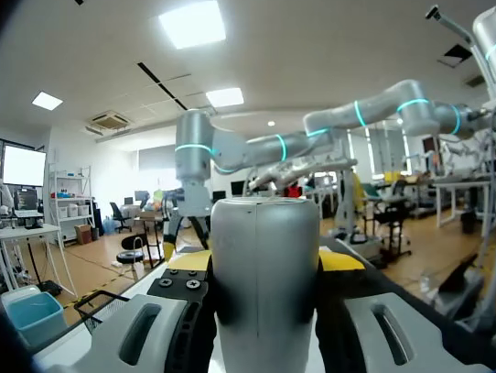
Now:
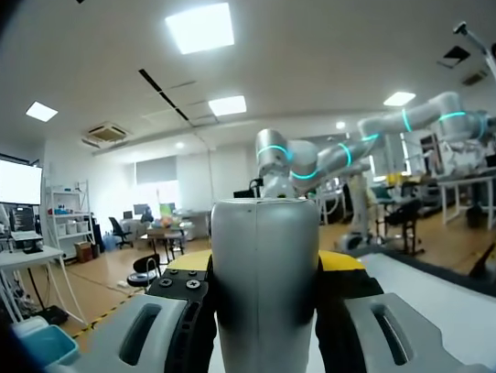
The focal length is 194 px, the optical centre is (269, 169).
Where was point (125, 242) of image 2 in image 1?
[124, 226]
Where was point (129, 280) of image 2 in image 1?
[118, 258]
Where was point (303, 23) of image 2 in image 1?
[292, 18]
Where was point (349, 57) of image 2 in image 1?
[343, 52]
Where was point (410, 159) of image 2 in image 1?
[410, 159]
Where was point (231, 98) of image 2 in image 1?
[228, 90]
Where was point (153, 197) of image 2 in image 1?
[154, 185]
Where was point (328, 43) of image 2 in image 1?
[321, 38]
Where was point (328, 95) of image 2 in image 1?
[326, 90]
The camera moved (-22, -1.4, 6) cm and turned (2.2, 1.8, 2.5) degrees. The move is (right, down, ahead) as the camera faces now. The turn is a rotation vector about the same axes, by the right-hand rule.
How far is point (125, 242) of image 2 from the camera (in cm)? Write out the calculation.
Same point in image 1: (124, 226)
Lens distortion: too large to triangulate
Depth: about 377.9 cm
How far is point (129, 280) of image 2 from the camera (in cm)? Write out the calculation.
Same point in image 1: (118, 258)
Lens distortion: too large to triangulate
Depth: about 112.6 cm
